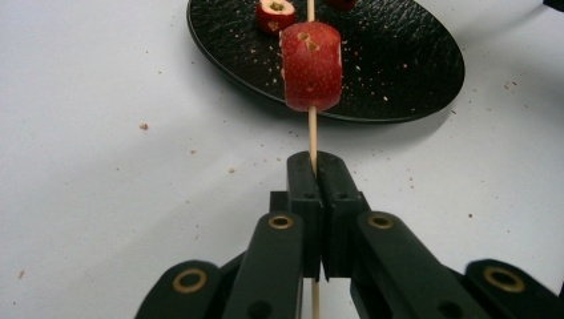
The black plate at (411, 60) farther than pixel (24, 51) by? 4.3 centimetres
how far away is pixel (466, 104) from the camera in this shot 22.2 centimetres
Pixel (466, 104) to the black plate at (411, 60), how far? 5.4 centimetres
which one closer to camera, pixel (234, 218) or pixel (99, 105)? pixel (234, 218)
